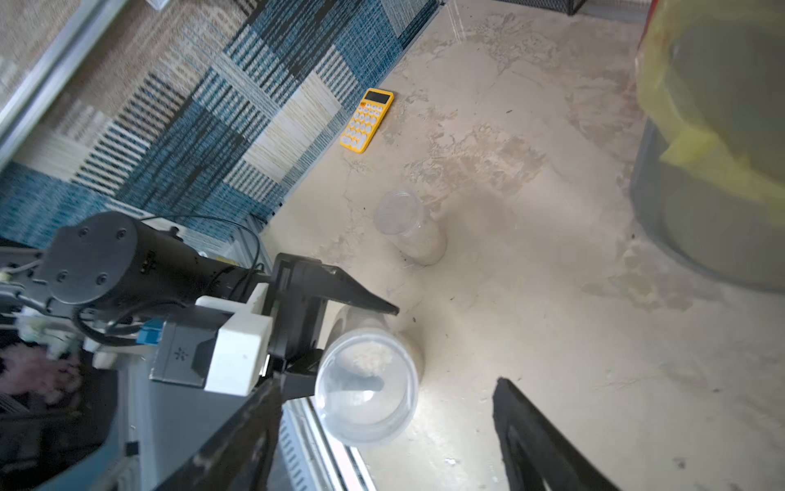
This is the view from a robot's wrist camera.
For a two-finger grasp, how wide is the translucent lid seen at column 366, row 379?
5.3 centimeters.
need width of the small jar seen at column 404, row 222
5.8 centimeters.
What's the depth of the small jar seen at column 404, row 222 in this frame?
34.3 centimeters.
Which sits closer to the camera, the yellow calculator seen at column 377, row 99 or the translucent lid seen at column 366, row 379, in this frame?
The translucent lid.
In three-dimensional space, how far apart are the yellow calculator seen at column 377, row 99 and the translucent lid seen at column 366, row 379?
59.1 centimeters.
